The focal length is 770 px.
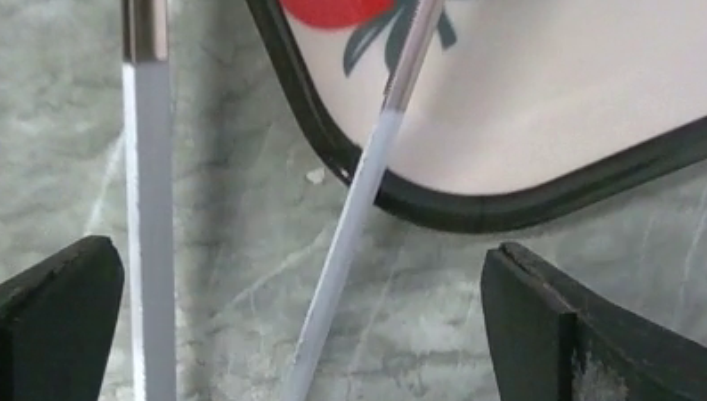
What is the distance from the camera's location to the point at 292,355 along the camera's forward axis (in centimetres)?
20.0

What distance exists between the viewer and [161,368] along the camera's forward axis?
0.197 m

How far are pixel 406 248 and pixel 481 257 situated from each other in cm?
1.9

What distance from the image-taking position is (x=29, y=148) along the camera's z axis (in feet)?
0.633

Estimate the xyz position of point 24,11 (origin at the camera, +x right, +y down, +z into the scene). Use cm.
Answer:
(-8.2, -4.7, 18.7)

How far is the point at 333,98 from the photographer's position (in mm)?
175

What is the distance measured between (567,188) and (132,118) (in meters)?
0.102

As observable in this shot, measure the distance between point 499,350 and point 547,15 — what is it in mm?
84

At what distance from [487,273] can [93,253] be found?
0.073m

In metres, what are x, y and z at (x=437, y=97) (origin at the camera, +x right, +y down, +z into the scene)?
(0.020, -0.025, 0.184)

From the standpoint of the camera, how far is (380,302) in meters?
0.197

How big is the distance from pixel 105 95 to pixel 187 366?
0.238ft

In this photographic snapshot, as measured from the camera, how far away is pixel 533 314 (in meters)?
0.115

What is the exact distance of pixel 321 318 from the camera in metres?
0.198

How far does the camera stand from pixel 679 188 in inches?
7.48

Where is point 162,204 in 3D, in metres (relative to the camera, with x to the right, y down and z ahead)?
(-0.047, 0.001, 0.189)

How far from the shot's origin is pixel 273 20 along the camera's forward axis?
0.554ft

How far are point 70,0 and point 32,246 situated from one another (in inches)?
2.50
